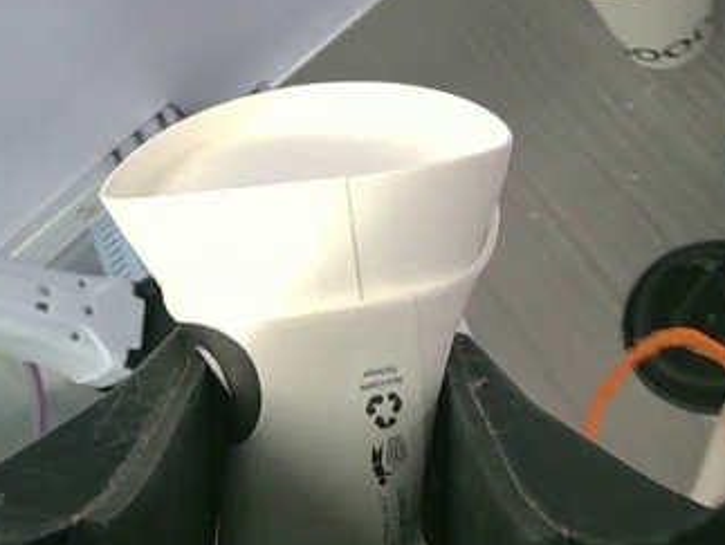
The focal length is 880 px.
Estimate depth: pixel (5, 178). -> The camera is 84.8cm from pixel (5, 178).
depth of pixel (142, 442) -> Close to 9.0cm.
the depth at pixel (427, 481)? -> 12.5cm, roughly.
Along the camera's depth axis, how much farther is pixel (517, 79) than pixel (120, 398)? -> Just about 56.8cm.
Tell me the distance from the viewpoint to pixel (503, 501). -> That's 7.8cm.
